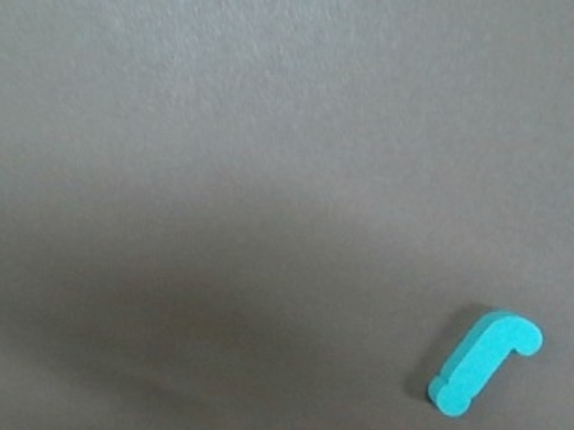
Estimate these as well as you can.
For this image, determine the depth of the spot at (466, 253). Roughly is fine.
Answer: 19 centimetres
Give me the direct distance from the spot at (296, 230) to the spot at (86, 275). Roughly is fine.
Answer: 5 centimetres
How far does the spot at (352, 251) lie from the point of view of this shot? Roughly is fine.
Answer: 19 centimetres
Between the spot at (215, 380) and the spot at (42, 219), what's the distance? Roughly is fine.
Answer: 6 centimetres
Quick one: depth of the spot at (335, 45)? Roughly is fine.
Answer: 18 centimetres
Estimate depth: the spot at (86, 275). Roughly is fine.
Answer: 18 centimetres
Find the distance between the spot at (215, 380) and the camera. Roughly is fine.
Answer: 19 centimetres
